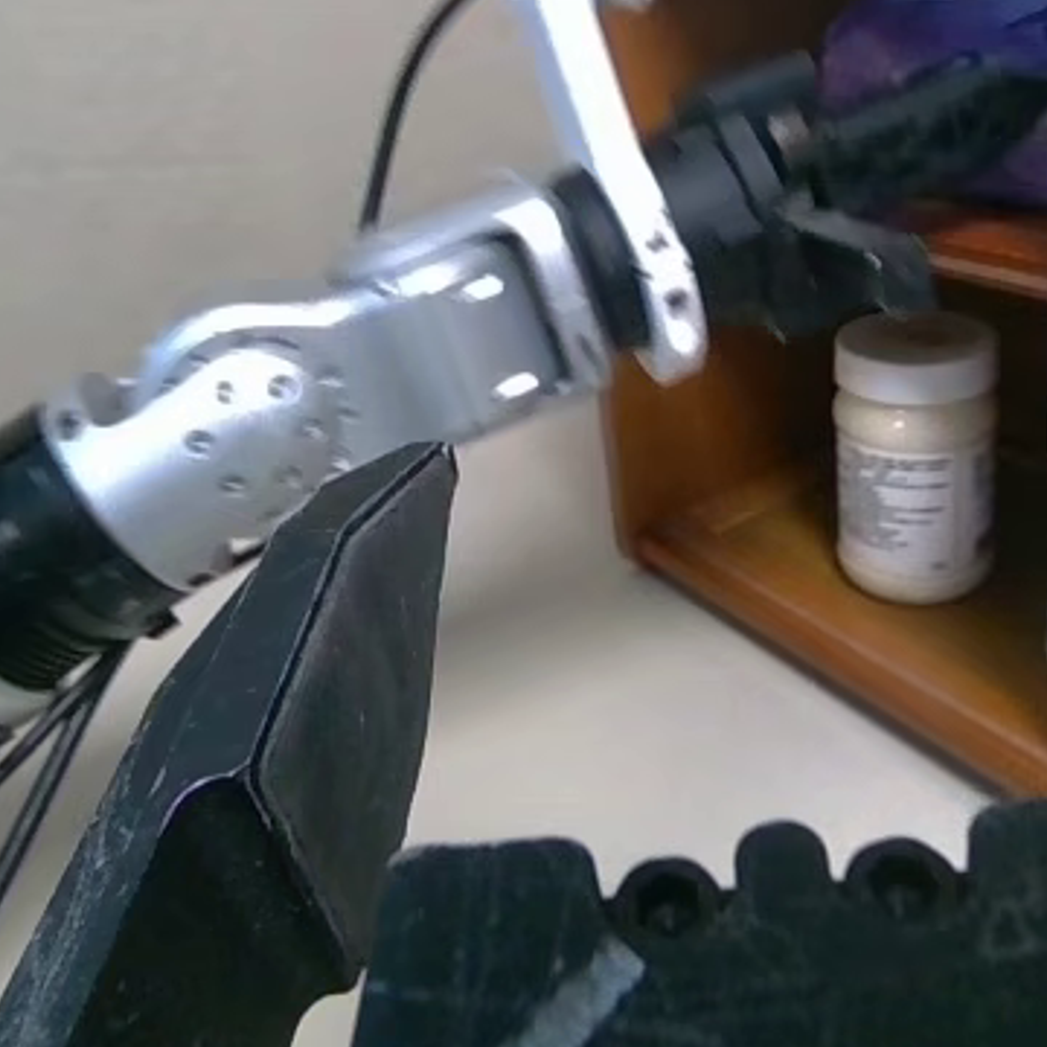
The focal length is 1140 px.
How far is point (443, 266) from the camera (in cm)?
25.2
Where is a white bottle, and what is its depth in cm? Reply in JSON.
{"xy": [914, 402], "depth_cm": 39.5}
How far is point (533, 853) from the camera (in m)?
0.063
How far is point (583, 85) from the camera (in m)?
0.257
